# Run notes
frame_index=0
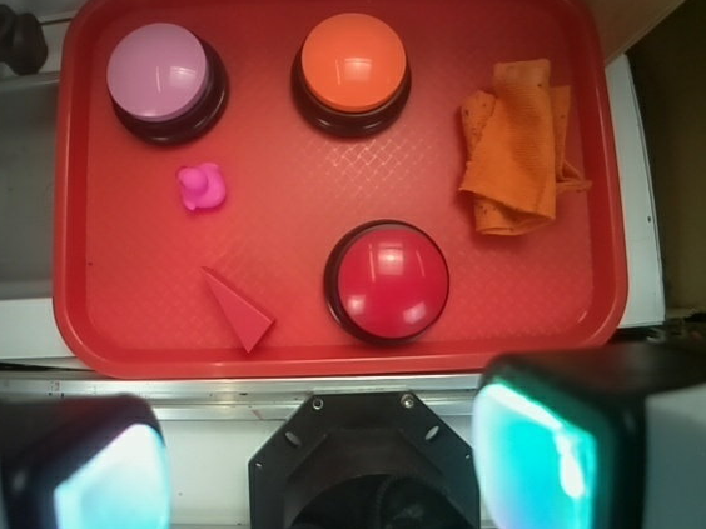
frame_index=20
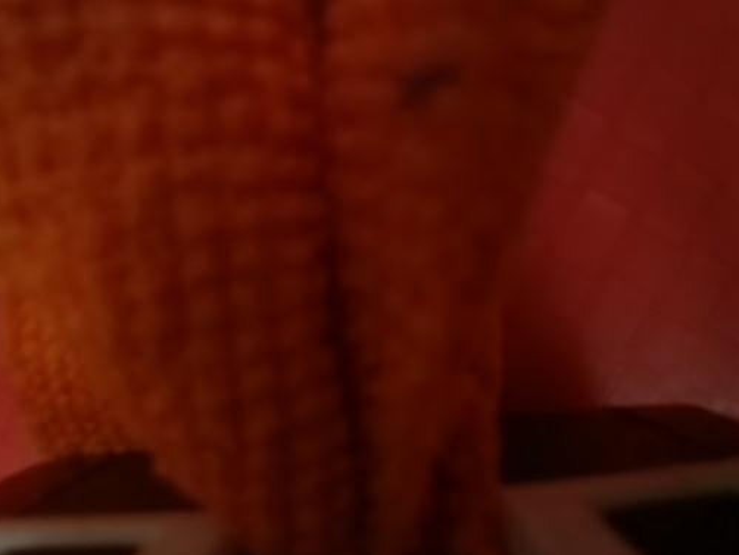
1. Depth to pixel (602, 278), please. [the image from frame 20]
2.4 inches
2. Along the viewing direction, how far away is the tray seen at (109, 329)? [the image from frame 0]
11.0 inches
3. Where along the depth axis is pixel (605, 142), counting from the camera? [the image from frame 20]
2.3 inches
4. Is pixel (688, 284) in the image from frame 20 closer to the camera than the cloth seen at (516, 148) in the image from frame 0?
yes
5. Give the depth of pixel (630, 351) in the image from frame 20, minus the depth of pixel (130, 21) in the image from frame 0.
-9.2 inches
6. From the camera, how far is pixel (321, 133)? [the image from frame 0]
11.9 inches
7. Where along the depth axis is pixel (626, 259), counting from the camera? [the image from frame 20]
2.4 inches
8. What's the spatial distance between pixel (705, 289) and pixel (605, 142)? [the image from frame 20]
0.9 inches
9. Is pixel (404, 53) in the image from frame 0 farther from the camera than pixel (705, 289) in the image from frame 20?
yes
